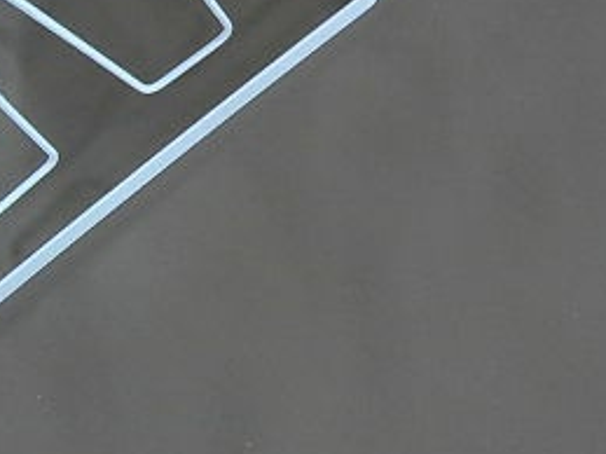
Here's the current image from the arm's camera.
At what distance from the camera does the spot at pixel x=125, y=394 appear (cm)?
42.8
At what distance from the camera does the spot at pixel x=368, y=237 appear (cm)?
42.4
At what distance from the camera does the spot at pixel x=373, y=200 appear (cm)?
42.7
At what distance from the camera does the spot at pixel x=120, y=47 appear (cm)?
45.5
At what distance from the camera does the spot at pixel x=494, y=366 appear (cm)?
40.7
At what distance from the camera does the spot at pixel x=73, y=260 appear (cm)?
44.1
